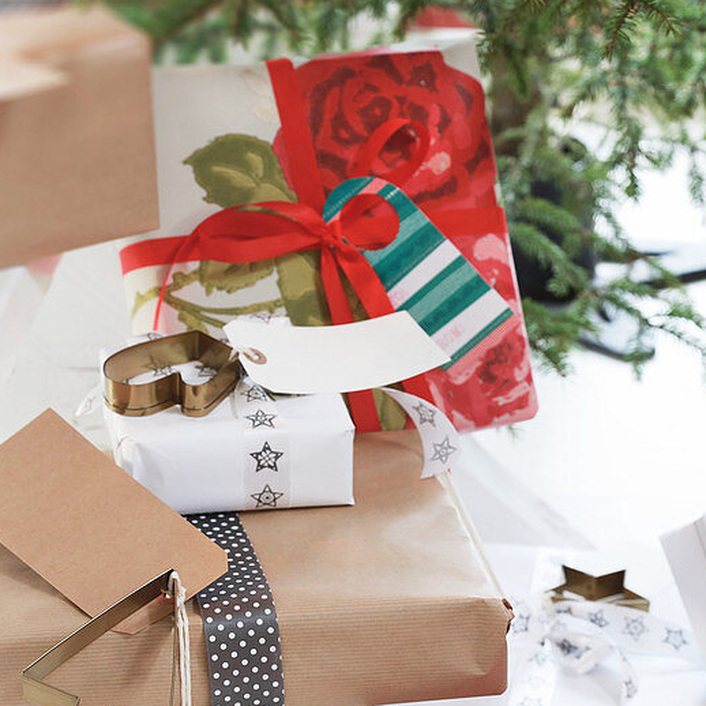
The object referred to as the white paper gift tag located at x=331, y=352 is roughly 105 mm long.
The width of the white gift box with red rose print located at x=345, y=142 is 217 mm.
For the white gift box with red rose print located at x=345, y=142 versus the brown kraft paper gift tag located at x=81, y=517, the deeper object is the white gift box with red rose print.
